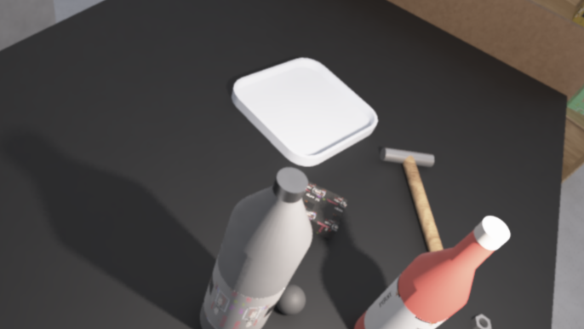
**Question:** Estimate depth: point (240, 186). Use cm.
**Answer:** 80.8cm

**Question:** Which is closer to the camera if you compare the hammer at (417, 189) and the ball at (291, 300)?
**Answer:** the ball

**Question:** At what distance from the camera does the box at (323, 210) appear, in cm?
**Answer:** 78.9cm

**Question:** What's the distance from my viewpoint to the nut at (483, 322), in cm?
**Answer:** 75.5cm

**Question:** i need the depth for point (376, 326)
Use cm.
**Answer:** 62.5cm

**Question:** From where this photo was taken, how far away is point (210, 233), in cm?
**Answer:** 73.1cm

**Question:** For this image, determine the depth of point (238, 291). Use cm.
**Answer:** 50.9cm

